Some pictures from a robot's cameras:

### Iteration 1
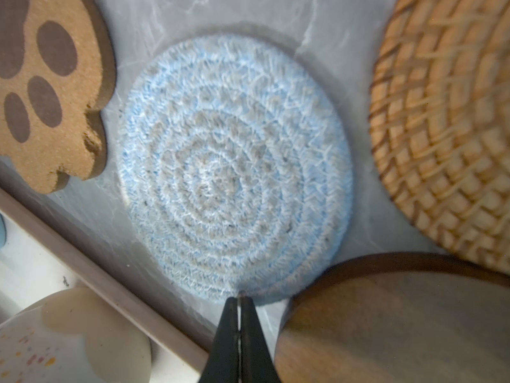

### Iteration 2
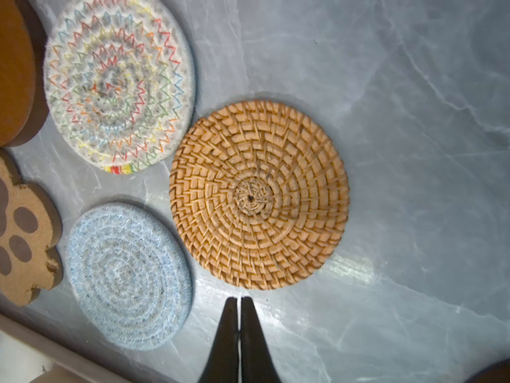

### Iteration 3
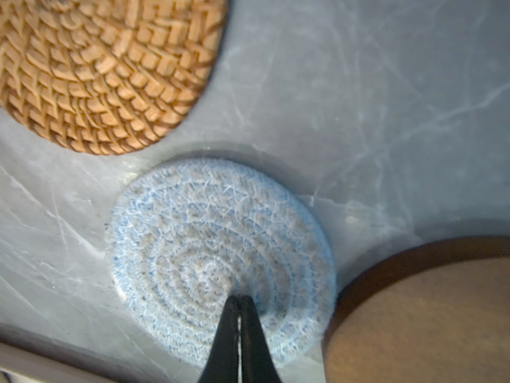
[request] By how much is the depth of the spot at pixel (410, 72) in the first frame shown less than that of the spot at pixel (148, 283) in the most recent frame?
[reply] 36 millimetres.
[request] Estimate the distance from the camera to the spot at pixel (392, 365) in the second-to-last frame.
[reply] 135 millimetres.
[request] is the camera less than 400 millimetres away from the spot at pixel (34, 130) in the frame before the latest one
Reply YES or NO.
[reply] YES.
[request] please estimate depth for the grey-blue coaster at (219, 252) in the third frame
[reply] 88 millimetres.
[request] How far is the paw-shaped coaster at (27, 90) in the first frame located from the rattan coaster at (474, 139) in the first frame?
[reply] 184 millimetres.
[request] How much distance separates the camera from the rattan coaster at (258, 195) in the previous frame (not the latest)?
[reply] 129 millimetres.
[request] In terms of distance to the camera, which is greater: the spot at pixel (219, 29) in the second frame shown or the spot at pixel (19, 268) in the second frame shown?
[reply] The spot at pixel (19, 268) in the second frame shown.
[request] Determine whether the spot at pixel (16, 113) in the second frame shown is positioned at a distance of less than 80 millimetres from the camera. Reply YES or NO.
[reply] NO.
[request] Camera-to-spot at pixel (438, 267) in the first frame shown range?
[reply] 73 millimetres.
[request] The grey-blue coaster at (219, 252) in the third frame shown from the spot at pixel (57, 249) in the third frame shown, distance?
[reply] 93 millimetres.
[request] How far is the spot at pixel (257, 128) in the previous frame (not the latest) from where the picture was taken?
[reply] 121 millimetres.
